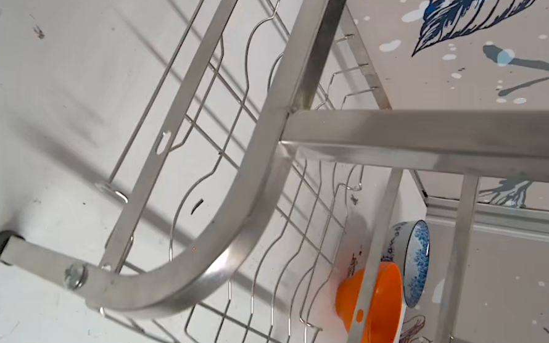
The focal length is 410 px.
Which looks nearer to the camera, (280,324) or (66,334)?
(66,334)

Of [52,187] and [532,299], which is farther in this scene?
[532,299]

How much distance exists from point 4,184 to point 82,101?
0.06 meters

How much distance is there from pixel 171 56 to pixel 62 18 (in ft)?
0.28

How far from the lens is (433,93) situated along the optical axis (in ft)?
2.18

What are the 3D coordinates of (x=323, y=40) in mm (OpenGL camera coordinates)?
(16, 45, -156)

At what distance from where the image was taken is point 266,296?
43.0 cm

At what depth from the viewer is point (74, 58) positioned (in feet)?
0.74

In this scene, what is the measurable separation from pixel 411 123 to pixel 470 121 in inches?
0.55

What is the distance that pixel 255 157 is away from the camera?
136 mm

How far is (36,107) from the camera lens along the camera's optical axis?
20.9 centimetres

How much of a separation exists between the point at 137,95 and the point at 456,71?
490mm

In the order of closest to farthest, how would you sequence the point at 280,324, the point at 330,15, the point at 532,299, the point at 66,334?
the point at 330,15 < the point at 66,334 < the point at 280,324 < the point at 532,299

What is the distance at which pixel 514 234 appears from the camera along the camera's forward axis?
0.89 m

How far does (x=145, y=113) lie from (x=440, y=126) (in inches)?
8.11

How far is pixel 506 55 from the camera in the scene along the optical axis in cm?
57.3

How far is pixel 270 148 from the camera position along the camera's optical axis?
13.6 cm

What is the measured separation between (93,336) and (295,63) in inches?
8.38

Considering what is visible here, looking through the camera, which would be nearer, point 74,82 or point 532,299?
point 74,82

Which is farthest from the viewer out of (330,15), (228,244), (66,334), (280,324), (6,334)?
(280,324)

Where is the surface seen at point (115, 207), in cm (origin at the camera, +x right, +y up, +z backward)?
(-10.6, -2.2, -26.2)

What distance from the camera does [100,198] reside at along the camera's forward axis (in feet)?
0.82

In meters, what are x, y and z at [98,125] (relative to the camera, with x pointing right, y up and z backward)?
(-0.111, 0.027, -0.244)
